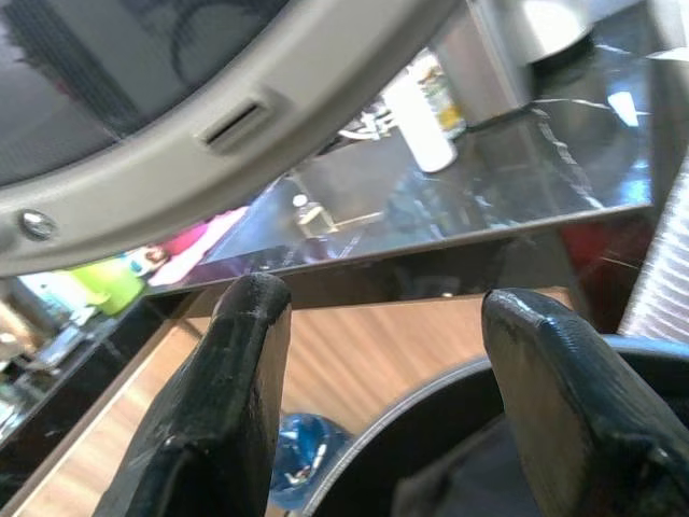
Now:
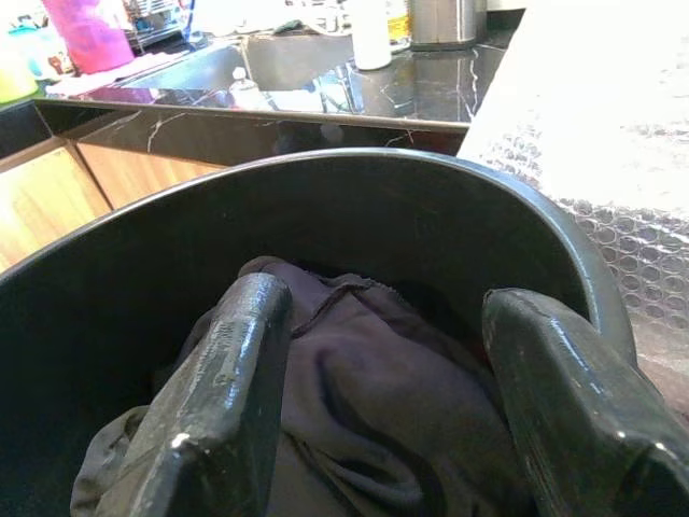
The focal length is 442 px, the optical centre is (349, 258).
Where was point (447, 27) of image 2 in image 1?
[497, 96]
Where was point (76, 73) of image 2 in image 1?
[168, 258]
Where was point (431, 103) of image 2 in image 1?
[533, 195]
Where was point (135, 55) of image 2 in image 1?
[207, 222]
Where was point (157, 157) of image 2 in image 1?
hidden
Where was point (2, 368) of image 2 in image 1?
out of view
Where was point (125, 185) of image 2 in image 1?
hidden
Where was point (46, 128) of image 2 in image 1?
[158, 314]
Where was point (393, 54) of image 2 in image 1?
[453, 144]
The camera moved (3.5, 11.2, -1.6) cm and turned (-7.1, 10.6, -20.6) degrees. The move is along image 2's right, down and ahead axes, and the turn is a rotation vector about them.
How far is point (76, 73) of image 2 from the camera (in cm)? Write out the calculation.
Same point in image 1: (168, 258)
Lens distortion: small
Corrected for the turn = (168, 258) rotated by (7.1, -10.6, 20.6) degrees = (85, 114)
Disparity in y = 114 - 73 = 41 px
Pixels from centre = 114 - 258 = -144 px
Depth = (focal length * move down - pixels from centre * move ahead) / disparity = (442 * 11.2 - (-144) * (-1.6)) / 41 = (4950.4 - 230.4) / 41 = 4720 / 41 = 115.1 cm
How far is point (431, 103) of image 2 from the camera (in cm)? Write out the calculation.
Same point in image 1: (533, 195)
Lens distortion: small
Corrected for the turn = (533, 195) rotated by (7.1, -10.6, 20.6) degrees = (466, 197)
Disparity in y = 197 - 103 = 94 px
Pixels from centre = 197 - 258 = -61 px
Depth = (focal length * move down - pixels from centre * move ahead) / disparity = (442 * 11.2 - (-61) * (-1.6)) / 94 = (4950.4 - 97.6) / 94 = 4852.8 / 94 = 51.6 cm
